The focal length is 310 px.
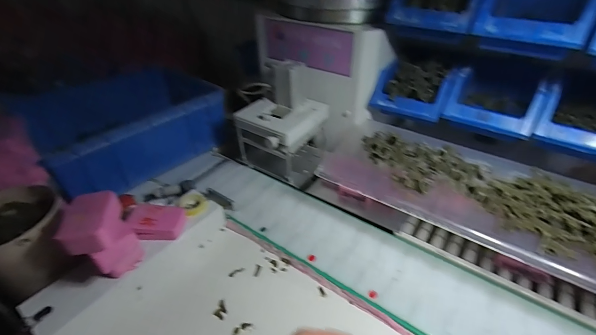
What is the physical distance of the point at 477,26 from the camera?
0.420 metres

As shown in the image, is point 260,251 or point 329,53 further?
point 329,53

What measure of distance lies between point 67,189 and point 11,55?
2.196ft

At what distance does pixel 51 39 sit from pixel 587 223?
133.3 centimetres

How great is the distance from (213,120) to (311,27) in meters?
0.275

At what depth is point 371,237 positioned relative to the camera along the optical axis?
0.466 metres

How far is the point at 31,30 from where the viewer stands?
36.56 inches

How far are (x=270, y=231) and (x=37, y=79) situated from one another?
0.934 m

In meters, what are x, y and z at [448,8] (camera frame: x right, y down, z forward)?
(0.217, -0.228, 0.447)

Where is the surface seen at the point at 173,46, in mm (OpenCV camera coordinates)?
(-446, -432, 1124)

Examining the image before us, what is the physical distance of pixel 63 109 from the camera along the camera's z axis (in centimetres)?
58.3

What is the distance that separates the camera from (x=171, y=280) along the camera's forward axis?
447 mm

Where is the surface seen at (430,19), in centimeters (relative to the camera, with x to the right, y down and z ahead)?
(19.4, -21.6, 45.7)

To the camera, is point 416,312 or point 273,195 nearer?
point 416,312

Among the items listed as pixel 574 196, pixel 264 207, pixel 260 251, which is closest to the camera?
pixel 574 196

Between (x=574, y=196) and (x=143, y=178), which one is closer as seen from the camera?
(x=574, y=196)

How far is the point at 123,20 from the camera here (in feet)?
3.781

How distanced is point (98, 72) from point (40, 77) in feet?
0.561

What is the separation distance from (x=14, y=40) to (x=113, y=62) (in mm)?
281

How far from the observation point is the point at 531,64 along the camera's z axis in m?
0.525

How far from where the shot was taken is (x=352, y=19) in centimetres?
58.6

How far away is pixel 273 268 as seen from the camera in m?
0.447

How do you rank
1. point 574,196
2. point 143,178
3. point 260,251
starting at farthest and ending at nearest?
point 143,178, point 260,251, point 574,196
